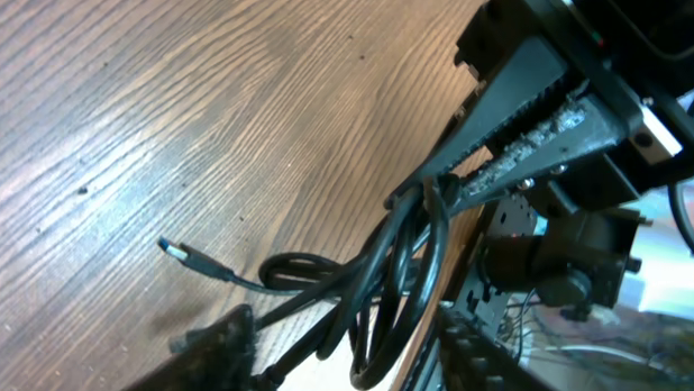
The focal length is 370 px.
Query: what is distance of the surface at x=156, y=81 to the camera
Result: 30.8cm.
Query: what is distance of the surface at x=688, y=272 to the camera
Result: 26.0cm.
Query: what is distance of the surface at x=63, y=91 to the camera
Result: 27.5cm.
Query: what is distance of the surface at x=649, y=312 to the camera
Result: 28.5cm.
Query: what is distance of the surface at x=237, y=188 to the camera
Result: 32.5cm.
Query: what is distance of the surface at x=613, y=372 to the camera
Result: 132.0cm.
